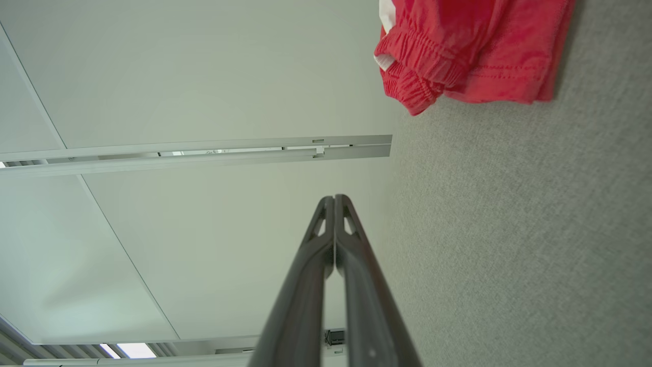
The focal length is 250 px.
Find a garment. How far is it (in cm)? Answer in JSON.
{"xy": [471, 50], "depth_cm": 13.6}
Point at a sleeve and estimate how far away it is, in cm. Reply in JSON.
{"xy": [435, 40], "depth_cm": 13.1}
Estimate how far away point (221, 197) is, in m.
0.859
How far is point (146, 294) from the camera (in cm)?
112.2
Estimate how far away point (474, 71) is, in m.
0.147
